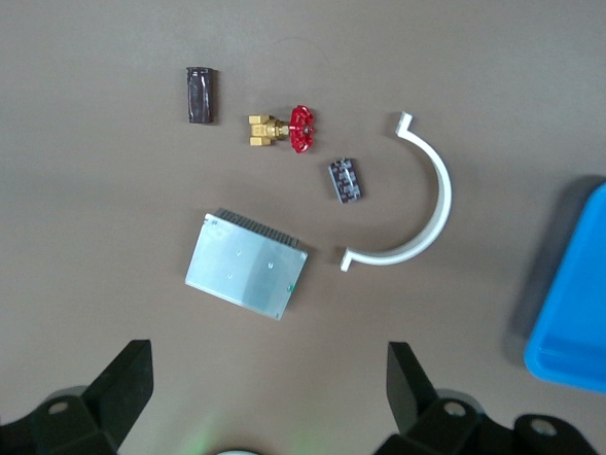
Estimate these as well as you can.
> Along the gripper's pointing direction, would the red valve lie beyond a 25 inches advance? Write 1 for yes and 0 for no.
0
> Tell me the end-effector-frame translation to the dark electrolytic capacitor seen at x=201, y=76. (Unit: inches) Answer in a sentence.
To land the fingertips on the dark electrolytic capacitor seen at x=201, y=76, translate the gripper 4 inches left, 7 inches up and 12 inches forward.
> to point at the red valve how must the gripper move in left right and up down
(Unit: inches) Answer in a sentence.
The alignment correction needed for the red valve in the tool frame is 1 inch right and 5 inches up.
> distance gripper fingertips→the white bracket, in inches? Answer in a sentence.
The distance separating the white bracket from the fingertips is 14 inches.
